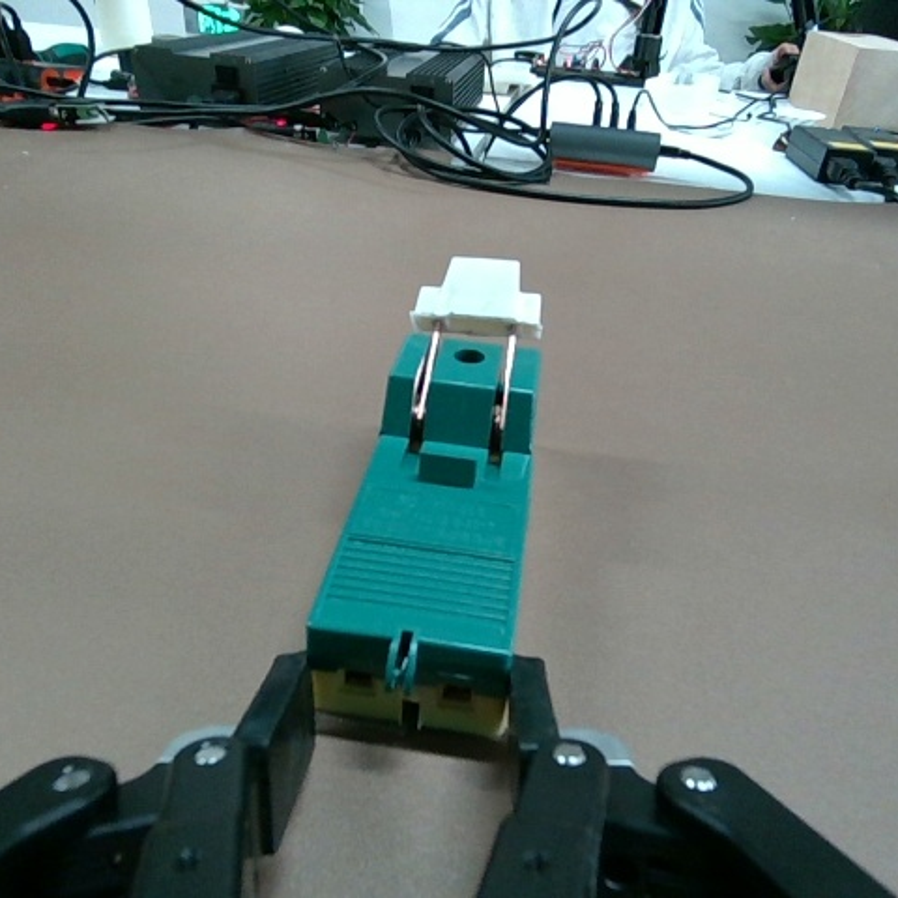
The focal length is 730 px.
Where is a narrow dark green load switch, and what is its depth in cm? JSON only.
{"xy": [414, 612], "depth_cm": 15.1}
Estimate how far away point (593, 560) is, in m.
0.211
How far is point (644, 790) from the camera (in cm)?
11.6
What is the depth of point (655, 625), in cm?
19.1
